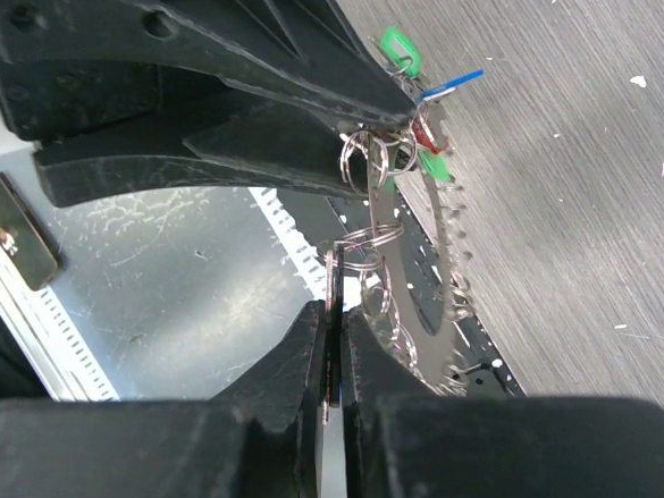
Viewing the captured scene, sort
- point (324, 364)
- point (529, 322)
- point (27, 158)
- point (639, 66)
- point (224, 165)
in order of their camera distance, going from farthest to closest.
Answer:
point (27, 158)
point (529, 322)
point (639, 66)
point (224, 165)
point (324, 364)

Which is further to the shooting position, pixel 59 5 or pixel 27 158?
pixel 27 158

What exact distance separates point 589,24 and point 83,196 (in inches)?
13.64

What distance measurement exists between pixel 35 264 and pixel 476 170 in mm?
547

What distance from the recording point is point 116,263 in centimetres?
57.8

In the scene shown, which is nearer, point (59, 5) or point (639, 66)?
point (59, 5)

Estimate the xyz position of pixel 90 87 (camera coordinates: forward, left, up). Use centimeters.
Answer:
(16.2, 7.9, 5.3)

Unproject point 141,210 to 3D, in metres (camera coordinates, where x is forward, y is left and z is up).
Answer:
(0.544, 0.210, 0.042)

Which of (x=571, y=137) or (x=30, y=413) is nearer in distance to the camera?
(x=30, y=413)

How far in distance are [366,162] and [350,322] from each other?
0.258ft

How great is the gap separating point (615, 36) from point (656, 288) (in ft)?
0.613

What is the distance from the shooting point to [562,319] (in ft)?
1.299

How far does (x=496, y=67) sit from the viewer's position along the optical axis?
0.371m

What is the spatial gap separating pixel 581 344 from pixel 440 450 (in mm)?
418

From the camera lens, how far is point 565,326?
15.60 inches

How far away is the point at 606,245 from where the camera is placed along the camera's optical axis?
37.0 centimetres

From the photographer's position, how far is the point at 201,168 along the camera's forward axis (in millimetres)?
179

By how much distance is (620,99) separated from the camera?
0.344 m

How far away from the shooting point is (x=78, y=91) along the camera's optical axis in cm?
16.0

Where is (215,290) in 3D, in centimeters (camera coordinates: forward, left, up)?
(53.1, 12.5, -4.5)

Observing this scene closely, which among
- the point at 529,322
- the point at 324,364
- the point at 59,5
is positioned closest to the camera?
the point at 324,364

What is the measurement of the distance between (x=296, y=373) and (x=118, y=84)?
5.15 inches

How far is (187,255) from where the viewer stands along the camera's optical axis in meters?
0.533
